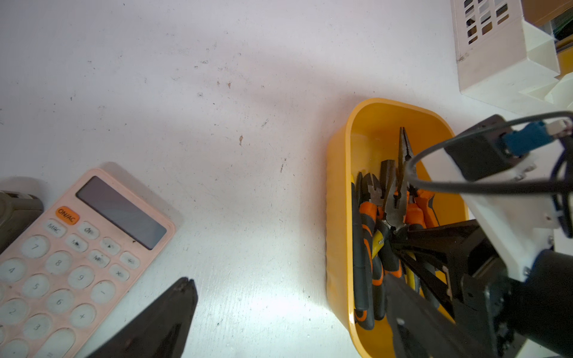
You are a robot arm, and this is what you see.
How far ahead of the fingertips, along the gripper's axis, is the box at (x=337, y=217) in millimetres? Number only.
103

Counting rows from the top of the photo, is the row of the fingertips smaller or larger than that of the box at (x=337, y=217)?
larger

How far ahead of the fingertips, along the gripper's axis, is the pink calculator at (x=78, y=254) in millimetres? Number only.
55

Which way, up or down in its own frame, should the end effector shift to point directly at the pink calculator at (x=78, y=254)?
down

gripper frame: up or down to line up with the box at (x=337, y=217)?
down

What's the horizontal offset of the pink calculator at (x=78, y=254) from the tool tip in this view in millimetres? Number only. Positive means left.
168

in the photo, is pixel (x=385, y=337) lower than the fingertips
yes

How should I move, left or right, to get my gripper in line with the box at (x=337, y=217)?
right

